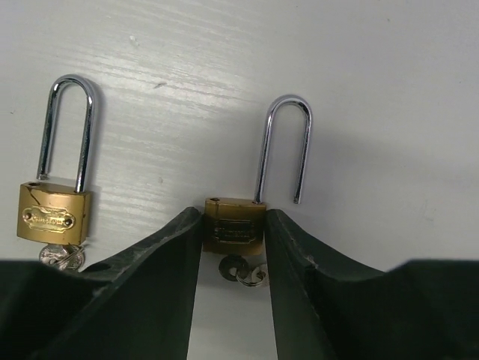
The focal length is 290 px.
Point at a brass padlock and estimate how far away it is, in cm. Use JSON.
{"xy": [54, 210], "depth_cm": 13.7}
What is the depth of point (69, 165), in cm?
14.6
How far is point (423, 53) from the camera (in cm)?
14.7
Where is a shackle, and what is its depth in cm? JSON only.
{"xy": [70, 79], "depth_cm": 13.7}
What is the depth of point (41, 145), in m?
0.143
